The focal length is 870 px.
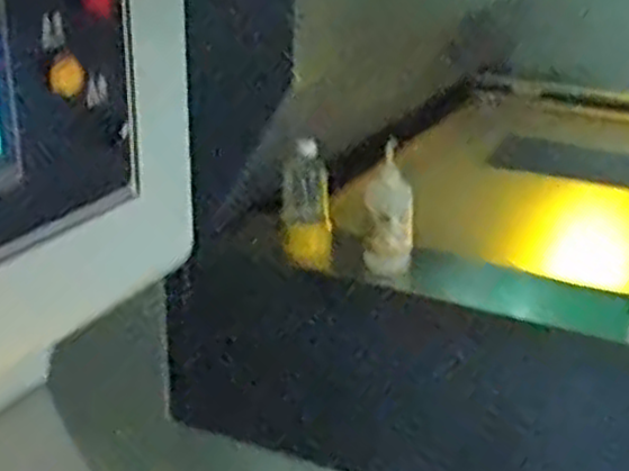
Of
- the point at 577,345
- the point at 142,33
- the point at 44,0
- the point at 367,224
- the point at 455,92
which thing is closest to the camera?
the point at 44,0

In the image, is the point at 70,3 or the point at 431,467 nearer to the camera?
the point at 70,3

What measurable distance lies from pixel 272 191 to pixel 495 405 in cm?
51.3

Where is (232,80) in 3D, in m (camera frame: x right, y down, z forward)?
(-0.131, -0.249, 1.411)

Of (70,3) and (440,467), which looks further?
(440,467)

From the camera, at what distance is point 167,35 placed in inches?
33.37

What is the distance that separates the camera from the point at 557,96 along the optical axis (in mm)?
2731

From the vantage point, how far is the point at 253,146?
57.69 inches

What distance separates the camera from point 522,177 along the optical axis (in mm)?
2353

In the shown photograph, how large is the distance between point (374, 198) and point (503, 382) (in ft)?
1.207

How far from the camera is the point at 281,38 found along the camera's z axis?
4.352 ft

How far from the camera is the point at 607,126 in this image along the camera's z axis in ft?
8.452

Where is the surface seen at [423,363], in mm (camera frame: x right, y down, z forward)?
(185, 217, 1476)

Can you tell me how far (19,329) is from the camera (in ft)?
3.414

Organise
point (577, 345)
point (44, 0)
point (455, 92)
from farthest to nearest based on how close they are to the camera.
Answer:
point (455, 92)
point (577, 345)
point (44, 0)

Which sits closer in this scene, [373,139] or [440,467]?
[373,139]

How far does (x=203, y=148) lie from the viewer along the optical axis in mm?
1506

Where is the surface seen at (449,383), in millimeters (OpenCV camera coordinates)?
(227, 250, 1466)

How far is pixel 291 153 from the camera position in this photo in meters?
1.441

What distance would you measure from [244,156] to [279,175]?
0.069 m

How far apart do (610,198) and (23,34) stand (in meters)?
1.906

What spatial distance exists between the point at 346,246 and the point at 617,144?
1397 millimetres

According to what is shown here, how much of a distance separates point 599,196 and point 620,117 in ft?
1.578
